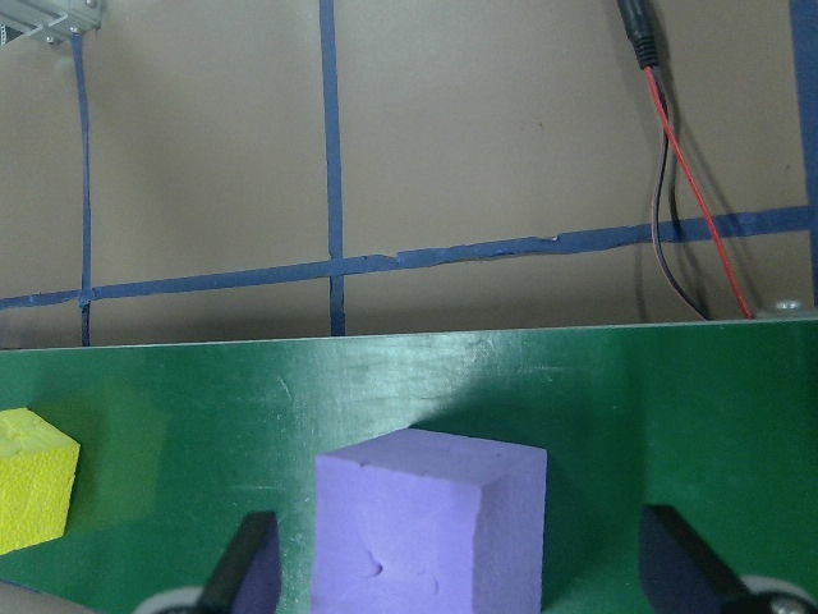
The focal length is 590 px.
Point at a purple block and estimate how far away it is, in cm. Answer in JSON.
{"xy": [428, 539], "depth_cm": 16.5}
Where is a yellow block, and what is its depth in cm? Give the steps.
Pixel: (28, 480)
Endpoints: (40, 416), (40, 543)
Apparent span = 543 - 416 = 127 px
Real span ~ 7.3 cm
Depth = focal length * real span / apparent span = 590 * 7.3 / 127 = 33.9 cm
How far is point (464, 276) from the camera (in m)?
0.301
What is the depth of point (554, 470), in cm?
21.2
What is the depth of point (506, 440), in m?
0.220
